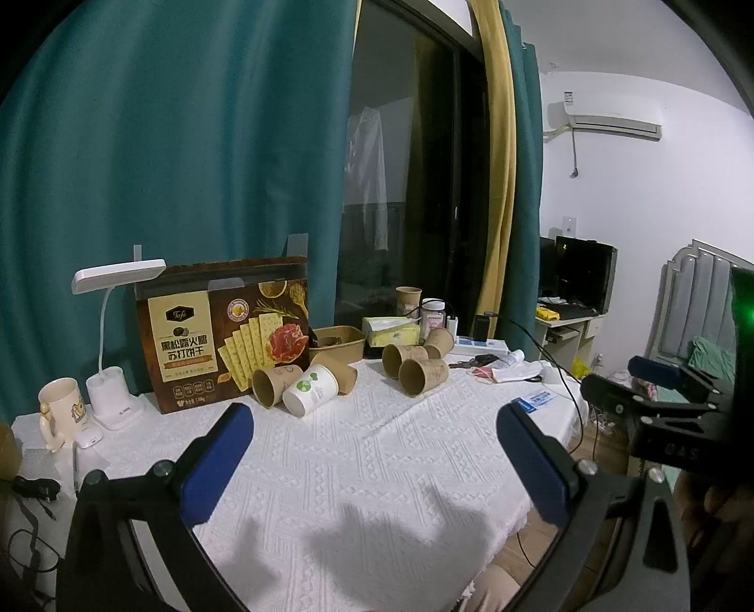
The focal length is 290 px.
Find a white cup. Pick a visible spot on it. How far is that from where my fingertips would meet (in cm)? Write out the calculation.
Where the fingertips would meet: pixel (373, 395), depth ≈ 13.1 cm
White cup: pixel (315, 387), depth ≈ 48.4 cm
Ahead = object depth - fingertip depth = 48.4 - 13.1 = 35.3 cm
Right of the fingertips ≈ -10.0 cm
Down from the fingertips ≈ 8.2 cm
Total distance = sqrt(ahead^2 + right^2 + down^2) = sqrt(35.3^2 + (-10.0)^2 + 8.2^2) = 37.6 cm
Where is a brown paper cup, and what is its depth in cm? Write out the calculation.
Location: (417, 377)
Edge pixels: (398, 377), (447, 376)
Span in pixels = sqrt((447 - 398)^2 + (377 - 376)^2) = 49 px
Physical span ≈ 10.1 cm
Distance = focal length * physical span / span in pixels = 290 * 10.1 / 49 = 59.8 cm
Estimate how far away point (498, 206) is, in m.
1.05
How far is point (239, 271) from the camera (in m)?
0.46
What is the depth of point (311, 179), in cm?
57.3
